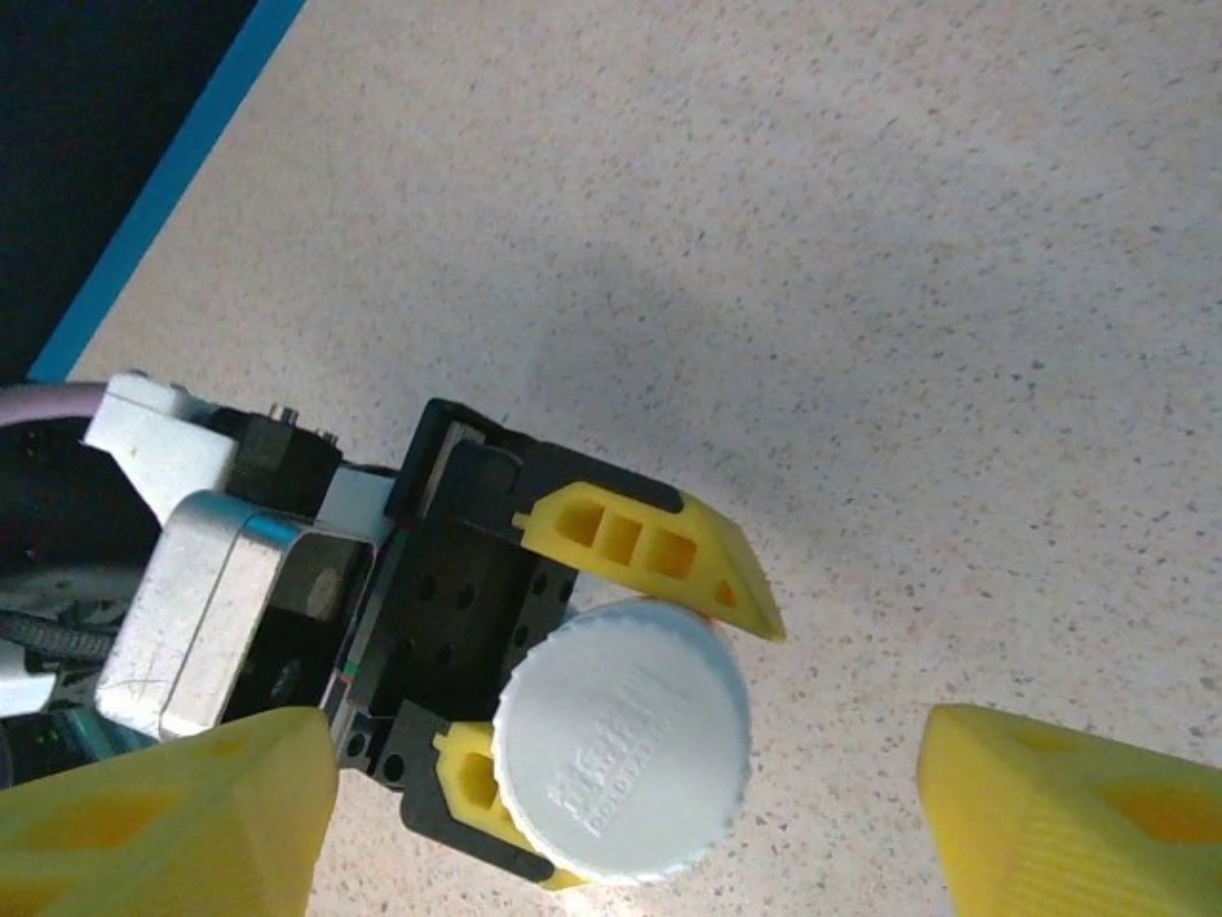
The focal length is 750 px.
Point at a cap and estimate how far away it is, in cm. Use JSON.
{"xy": [621, 726], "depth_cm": 11.7}
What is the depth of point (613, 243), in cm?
40.7
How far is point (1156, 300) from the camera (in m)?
0.291
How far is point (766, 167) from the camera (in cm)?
37.8
